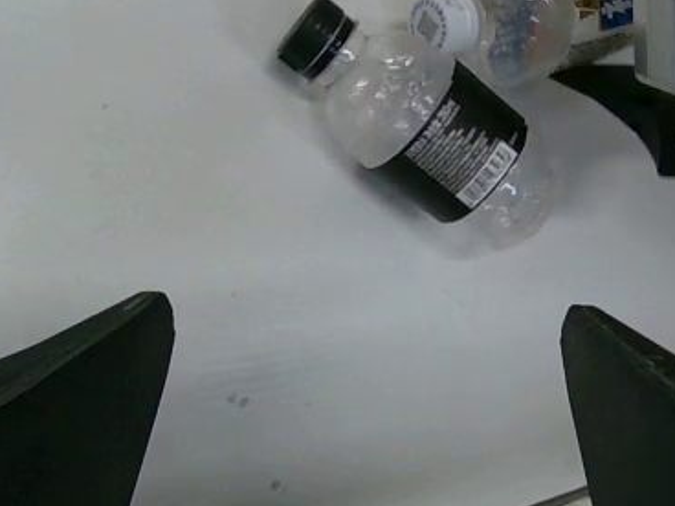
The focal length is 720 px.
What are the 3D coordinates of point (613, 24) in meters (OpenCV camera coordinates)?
(0.132, -0.109, 0.332)

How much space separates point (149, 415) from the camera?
142 millimetres

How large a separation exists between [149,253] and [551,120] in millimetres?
236

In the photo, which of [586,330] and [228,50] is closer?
[586,330]

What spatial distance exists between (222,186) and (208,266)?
33mm

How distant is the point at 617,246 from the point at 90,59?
0.308 m

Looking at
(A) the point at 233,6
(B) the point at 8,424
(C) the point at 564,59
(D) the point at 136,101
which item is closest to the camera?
(B) the point at 8,424

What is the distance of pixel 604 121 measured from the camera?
0.420m

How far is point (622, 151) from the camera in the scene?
42.8 centimetres

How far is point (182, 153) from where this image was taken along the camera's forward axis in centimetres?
28.8

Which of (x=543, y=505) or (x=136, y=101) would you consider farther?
(x=543, y=505)

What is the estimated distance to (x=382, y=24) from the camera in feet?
1.114

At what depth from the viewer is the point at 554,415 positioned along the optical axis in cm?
38.8

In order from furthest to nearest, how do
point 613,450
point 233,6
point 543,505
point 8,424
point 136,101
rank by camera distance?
point 543,505
point 233,6
point 136,101
point 613,450
point 8,424

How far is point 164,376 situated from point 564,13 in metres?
0.254

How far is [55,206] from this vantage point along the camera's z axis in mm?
264

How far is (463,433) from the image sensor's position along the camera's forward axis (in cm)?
35.5

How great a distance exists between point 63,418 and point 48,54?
0.196 metres

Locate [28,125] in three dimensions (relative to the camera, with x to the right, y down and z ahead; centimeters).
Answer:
(-10.8, -4.5, 26.0)

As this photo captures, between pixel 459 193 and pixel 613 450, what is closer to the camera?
pixel 613 450

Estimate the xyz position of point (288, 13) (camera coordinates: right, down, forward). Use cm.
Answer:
(-2.1, -10.5, 31.4)

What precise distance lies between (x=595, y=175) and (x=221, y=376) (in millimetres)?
251

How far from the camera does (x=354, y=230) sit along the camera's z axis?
328 mm
